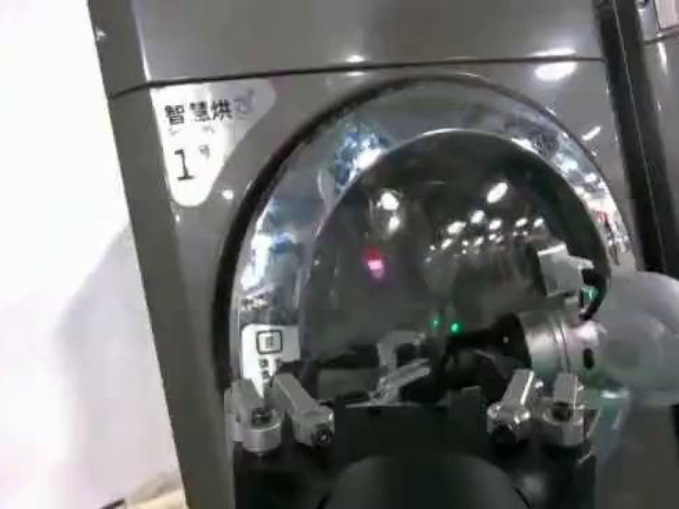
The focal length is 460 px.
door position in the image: <421, 264>
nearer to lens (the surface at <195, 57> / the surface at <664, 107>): surface at <195, 57>
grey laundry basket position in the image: can't see any grey laundry basket
